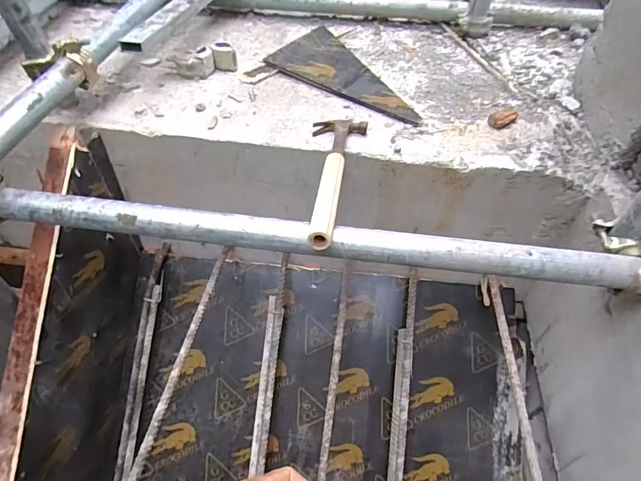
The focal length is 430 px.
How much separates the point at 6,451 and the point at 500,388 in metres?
0.96

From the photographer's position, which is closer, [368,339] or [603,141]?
[603,141]

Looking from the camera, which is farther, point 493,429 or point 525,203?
point 493,429

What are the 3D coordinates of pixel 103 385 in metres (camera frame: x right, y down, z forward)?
(-0.489, 0.327, 0.962)

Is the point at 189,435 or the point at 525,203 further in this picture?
the point at 189,435

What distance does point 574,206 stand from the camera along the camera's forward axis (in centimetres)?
80.0

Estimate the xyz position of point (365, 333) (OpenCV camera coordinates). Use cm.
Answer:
(10.7, 22.3, 102.3)

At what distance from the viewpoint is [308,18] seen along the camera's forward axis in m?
1.16

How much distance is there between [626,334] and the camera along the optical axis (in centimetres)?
64.5

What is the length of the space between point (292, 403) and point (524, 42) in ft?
3.42

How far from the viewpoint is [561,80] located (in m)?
0.94

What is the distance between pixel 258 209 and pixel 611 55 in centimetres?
73.1

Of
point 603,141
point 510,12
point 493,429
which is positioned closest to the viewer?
point 603,141

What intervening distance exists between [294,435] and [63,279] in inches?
23.58

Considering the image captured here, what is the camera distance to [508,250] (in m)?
0.59

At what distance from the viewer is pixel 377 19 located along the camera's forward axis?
114.0cm

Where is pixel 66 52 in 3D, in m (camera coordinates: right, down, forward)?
(-0.452, -0.335, 0.761)

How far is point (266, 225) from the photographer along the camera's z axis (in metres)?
0.61

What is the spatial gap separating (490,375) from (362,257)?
577 mm

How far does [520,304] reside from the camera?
1032 millimetres

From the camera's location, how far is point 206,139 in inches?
32.10

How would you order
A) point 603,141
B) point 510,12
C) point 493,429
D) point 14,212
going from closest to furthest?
point 14,212 → point 603,141 → point 493,429 → point 510,12

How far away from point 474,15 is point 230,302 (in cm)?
90.4
